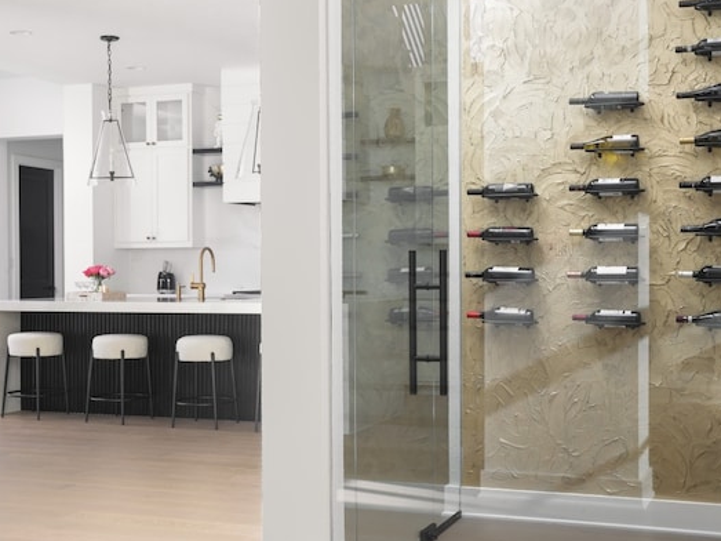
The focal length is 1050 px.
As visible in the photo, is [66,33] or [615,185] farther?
[66,33]

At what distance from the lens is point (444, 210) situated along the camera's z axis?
3.93m

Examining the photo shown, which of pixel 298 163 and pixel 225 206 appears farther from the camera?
pixel 225 206

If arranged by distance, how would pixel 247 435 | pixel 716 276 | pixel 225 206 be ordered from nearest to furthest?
pixel 716 276 < pixel 247 435 < pixel 225 206

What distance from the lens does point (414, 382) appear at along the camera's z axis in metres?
4.00

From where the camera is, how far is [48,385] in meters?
8.39

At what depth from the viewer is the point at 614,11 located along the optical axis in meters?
3.43

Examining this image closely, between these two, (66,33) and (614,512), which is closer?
(614,512)

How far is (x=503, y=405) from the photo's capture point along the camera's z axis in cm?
364

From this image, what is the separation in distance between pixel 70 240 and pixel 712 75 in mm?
8175

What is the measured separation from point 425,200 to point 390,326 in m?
0.50

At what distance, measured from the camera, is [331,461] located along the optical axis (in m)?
3.66

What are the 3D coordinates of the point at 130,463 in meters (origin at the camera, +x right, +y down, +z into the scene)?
(-1.37, 1.14, 6.25)

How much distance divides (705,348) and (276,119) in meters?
1.63

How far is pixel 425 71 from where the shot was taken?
156 inches

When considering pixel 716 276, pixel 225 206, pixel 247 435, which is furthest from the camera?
pixel 225 206

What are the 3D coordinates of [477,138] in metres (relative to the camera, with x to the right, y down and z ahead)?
(0.41, -0.46, 3.72)

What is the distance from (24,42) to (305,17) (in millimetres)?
5560

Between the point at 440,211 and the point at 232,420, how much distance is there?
171 inches

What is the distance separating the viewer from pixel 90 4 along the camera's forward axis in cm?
726

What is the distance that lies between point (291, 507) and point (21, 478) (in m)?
2.71

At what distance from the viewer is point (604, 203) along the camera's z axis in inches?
137

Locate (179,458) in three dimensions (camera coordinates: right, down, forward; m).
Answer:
(-1.10, 1.14, 6.38)
